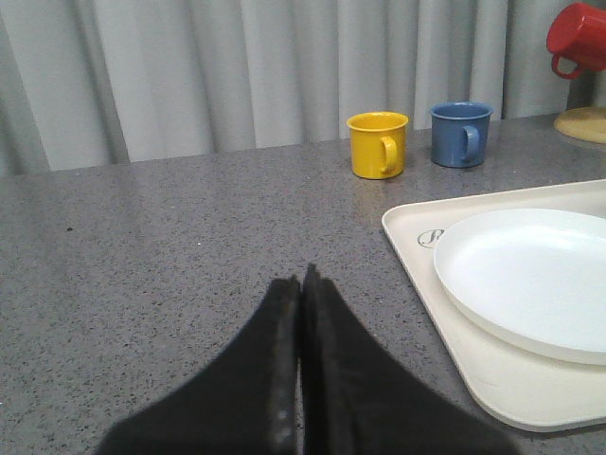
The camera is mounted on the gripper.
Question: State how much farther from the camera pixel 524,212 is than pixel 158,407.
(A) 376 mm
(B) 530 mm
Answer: (A)

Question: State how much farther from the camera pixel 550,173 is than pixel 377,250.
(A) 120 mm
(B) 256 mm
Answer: (A)

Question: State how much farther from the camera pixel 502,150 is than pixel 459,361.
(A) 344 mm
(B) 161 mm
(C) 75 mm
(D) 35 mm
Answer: (A)

